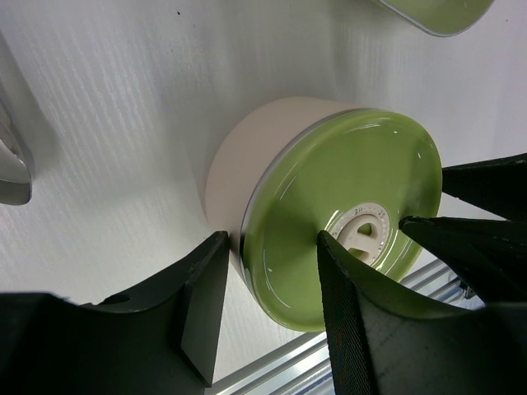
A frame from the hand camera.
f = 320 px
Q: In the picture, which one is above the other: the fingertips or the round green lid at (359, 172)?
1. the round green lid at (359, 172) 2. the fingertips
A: 1
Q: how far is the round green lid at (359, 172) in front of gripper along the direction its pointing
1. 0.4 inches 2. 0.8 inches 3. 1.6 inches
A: 2
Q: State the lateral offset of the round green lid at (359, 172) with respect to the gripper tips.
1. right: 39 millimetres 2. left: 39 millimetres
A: 1
